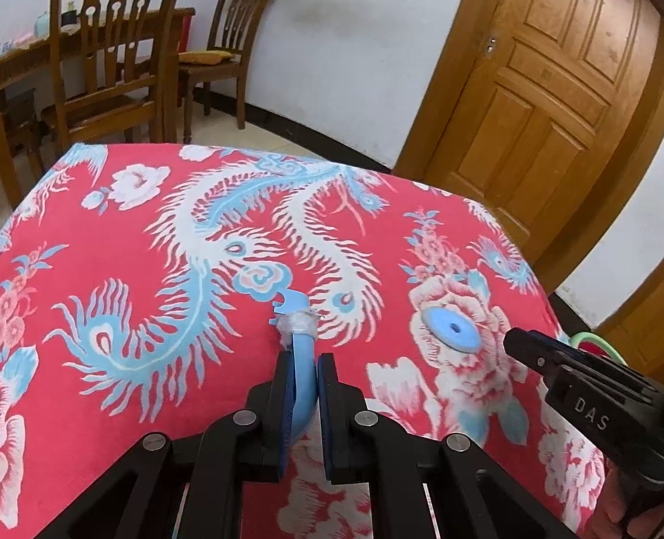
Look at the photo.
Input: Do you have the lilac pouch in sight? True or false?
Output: False.
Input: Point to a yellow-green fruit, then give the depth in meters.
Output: This photo doesn't show any yellow-green fruit.
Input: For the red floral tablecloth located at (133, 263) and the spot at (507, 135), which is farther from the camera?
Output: The spot at (507, 135).
